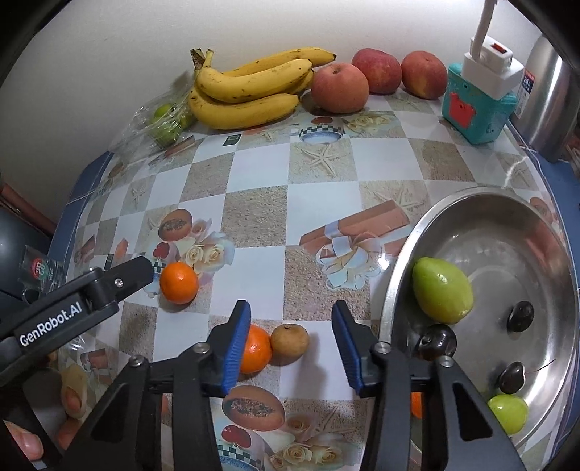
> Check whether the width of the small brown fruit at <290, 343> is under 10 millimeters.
no
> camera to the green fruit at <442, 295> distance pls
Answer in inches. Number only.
4.6
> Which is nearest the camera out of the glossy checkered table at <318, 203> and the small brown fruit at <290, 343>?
small brown fruit
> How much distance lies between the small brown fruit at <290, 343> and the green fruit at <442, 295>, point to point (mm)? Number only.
106
